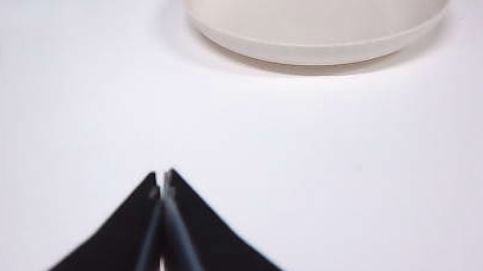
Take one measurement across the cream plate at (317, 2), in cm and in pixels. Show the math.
Actual size ~ 18.8 cm
Opposite edges: (184, 4), (448, 4)
Size in the image = 448 - 184 = 264 px
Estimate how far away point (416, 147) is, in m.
0.292
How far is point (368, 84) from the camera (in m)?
0.345
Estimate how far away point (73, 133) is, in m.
0.329
